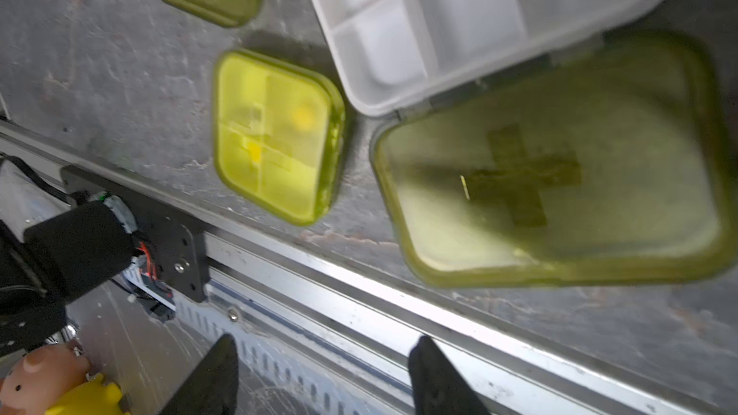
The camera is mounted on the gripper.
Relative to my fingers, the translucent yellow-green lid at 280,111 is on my left.
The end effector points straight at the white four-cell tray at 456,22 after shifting 2 inches right and 3 inches up.
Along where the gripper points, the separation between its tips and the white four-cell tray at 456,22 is 2 inches.
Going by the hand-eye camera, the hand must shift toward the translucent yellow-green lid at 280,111 up.
